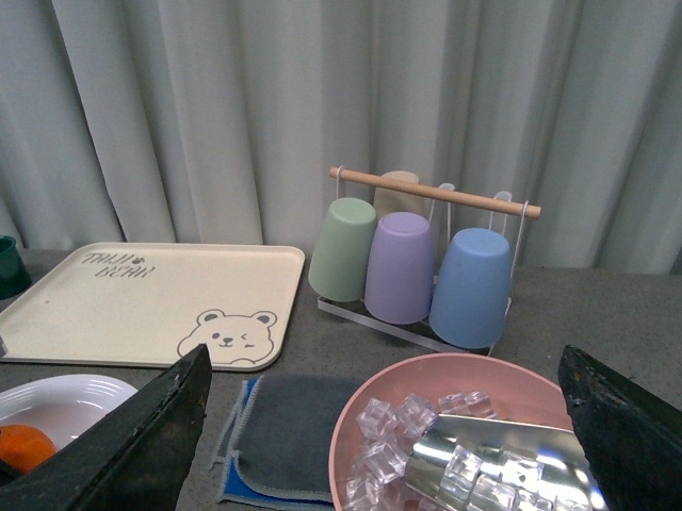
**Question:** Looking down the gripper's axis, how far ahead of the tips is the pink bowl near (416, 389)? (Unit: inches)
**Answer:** 7.1in

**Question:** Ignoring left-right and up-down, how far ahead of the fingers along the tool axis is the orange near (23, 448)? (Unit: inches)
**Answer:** 5.3in

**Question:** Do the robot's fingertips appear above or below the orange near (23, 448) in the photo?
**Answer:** Above

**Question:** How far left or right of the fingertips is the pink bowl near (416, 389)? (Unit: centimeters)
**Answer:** Right 5.4cm

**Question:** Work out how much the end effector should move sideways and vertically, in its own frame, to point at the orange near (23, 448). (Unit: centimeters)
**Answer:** Left 25.8cm, down 22.4cm

